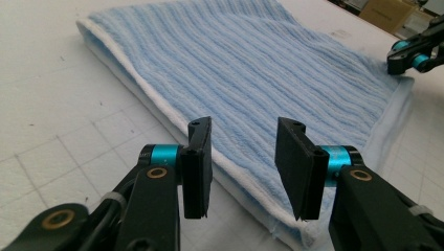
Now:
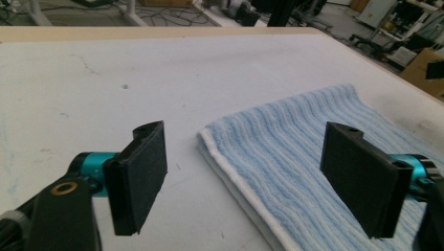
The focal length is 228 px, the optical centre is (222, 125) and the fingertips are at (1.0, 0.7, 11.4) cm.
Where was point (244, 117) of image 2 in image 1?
[137, 15]
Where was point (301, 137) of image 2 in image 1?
[207, 42]
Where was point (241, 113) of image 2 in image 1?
[133, 8]
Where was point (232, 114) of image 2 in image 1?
[123, 8]
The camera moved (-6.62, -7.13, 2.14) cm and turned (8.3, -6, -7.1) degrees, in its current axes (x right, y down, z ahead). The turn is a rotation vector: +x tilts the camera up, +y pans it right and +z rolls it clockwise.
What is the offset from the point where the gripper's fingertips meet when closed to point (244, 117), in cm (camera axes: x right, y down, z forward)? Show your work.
Match in image 1: (137, 15)
Lens distortion: small
Corrected for the turn = (137, 15) rotated by (-8.3, 6, 7.1) degrees = (178, 48)
Disparity in y = 48 − 117 = -69 px
Pixels from centre = 48 − 125 = -77 px
Depth = (focal length × move down − pixels from centre × move ahead) ÷ disparity = (228 × (-7.13) − (-77) × 2.14) ÷ (-69) = (-1625.64 − (-164.78)) ÷ (-69) = -1460.86 ÷ (-69) = 21.2 cm
Right of the camera = (x − centre x) × depth ÷ focal length = (244 − 222) × 21.2 ÷ 228 = 2.0 cm
Down from the camera = (y − centre y) × depth ÷ focal length = (117 − 125) × 21.2 ÷ 228 = -0.7 cm
From the fingertips = (right, down, depth) − fingertips = (2.0, -0.7, 21.2) − (1.0, 0.7, 11.4) = (1.0, -1.4, 9.8) cm
Would closing now pinch that exact spot? no
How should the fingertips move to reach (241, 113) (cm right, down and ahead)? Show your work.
Match in image 1: (133, 8)
Lens distortion: small
Corrected for the turn = (133, 8) rotated by (-8.3, 6, 7.1) degrees = (176, 42)
Disparity in y = 42 − 113 = -71 px
Pixels from centre = 42 − 125 = -83 px
Depth = (focal length × move down − pixels from centre × move ahead) ÷ disparity = (228 × (-7.13) − (-83) × 2.14) ÷ (-71) = (-1625.64 − (-177.62)) ÷ (-71) = -1448.02 ÷ (-71) = 20.4 cm
Right of the camera = (x − centre x) × depth ÷ focal length = (241 − 222) × 20.4 ÷ 228 = 1.7 cm
Down from the camera = (y − centre y) × depth ÷ focal length = (113 − 125) × 20.4 ÷ 228 = -1.1 cm
From the fingertips = (right, down, depth) − fingertips = (1.7, -1.1, 20.4) − (1.0, 0.7, 11.4) = (0.7, -1.8, 9.0) cm
Would closing now pinch that exact spot? no
